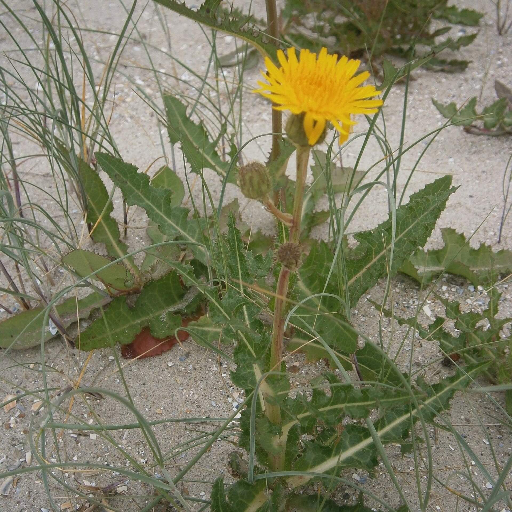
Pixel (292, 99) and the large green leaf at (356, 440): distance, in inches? 6.2 inches
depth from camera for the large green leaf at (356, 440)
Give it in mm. 362 millimetres
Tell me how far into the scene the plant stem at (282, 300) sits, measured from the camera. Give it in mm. 331 millimetres
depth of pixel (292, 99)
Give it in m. 0.294 metres
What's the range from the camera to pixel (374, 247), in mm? 437 millimetres
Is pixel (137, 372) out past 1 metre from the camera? no
